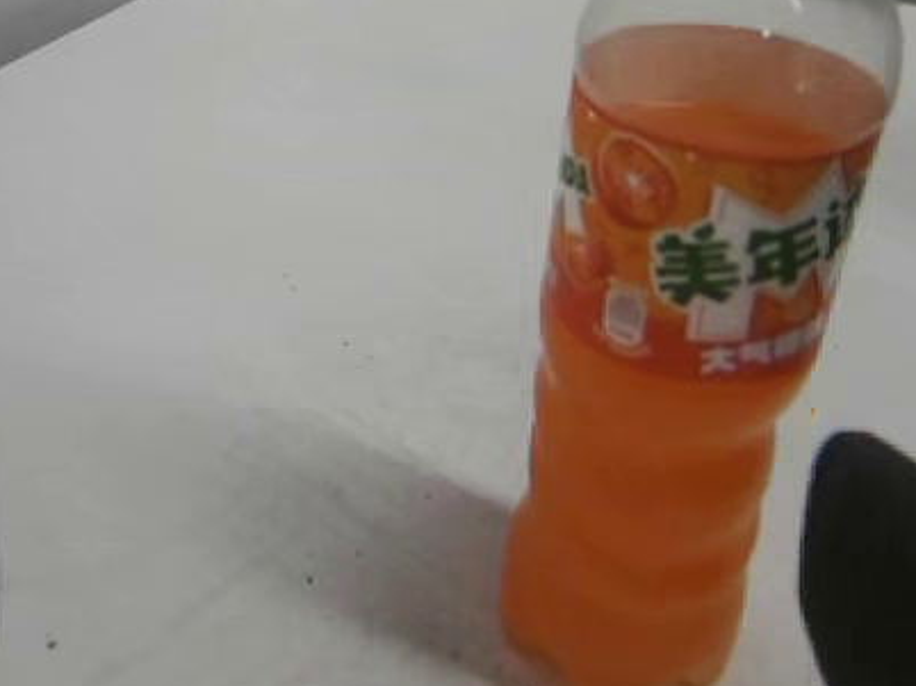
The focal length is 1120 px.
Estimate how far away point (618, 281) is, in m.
0.225
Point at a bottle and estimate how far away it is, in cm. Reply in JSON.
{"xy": [734, 78], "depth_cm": 20.4}
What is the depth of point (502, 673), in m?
0.307
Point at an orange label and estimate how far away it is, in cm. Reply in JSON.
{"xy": [696, 258], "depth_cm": 21.5}
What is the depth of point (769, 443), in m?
0.255
